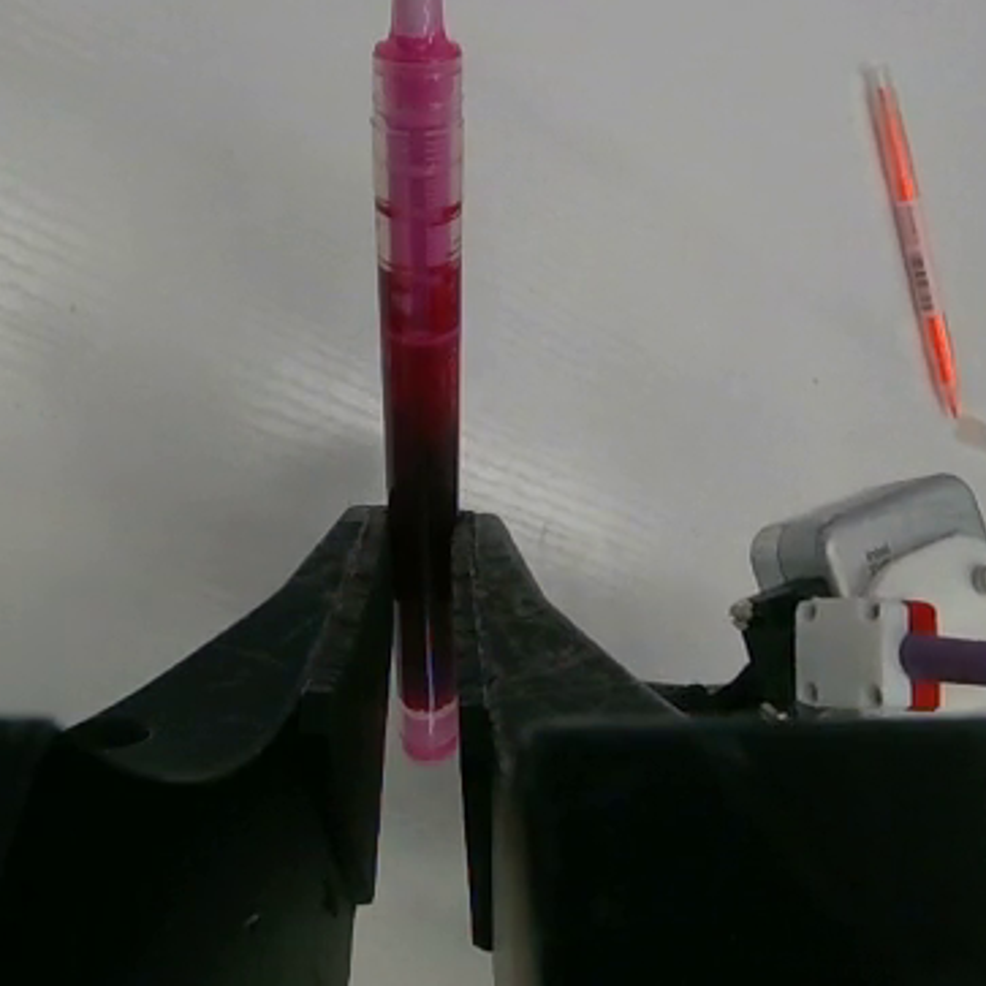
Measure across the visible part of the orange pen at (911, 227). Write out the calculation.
True size ≈ 14.6 cm
Opposite edges: (875, 68), (954, 417)
Size in the image = sqrt((954 - 875)^2 + (417 - 68)^2) = 358 px
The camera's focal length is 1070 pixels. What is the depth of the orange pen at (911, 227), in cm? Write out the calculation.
Depth = focal length * true size / size in the image = 1070 * 14.6 / 358 = 43.6 cm
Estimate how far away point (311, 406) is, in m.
0.317
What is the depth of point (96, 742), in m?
0.072
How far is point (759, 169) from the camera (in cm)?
39.4
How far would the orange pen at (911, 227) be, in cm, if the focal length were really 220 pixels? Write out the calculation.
Depth = focal length * true size / size in the image = 220 * 14.6 / 358 = 9.0 cm
